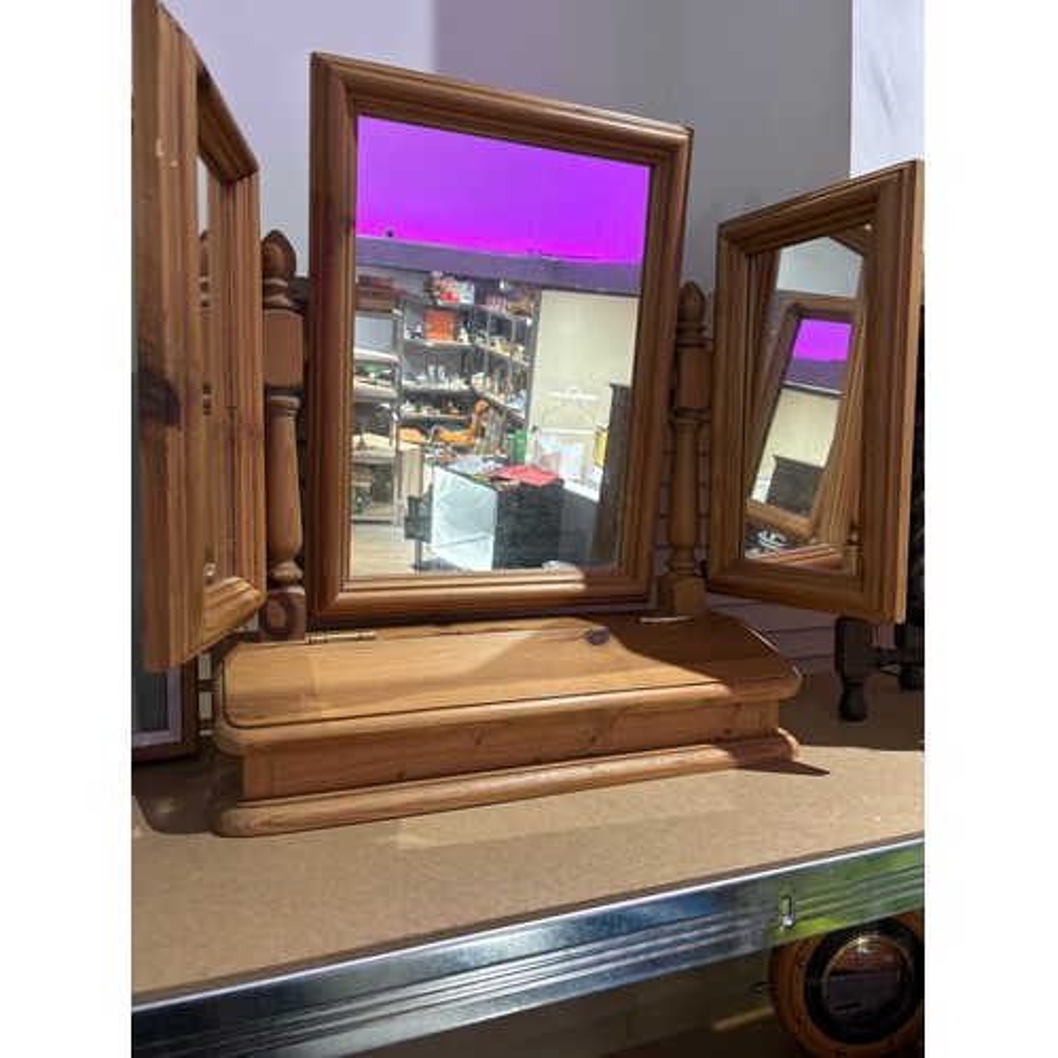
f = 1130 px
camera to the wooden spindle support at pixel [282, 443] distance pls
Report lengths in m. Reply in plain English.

The wooden spindle support at pixel [282, 443] has a depth from the camera of 0.986 metres.

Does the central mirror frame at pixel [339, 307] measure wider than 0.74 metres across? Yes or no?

no

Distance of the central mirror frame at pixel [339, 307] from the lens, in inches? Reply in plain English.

The central mirror frame at pixel [339, 307] lies at roughly 38.6 inches from the camera.

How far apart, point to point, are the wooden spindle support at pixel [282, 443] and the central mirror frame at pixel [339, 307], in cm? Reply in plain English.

In the real scene, the wooden spindle support at pixel [282, 443] and the central mirror frame at pixel [339, 307] are separated by 12.8 centimetres, point to point.

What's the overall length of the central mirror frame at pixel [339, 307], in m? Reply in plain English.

End to end, the central mirror frame at pixel [339, 307] spans about 0.481 metres.

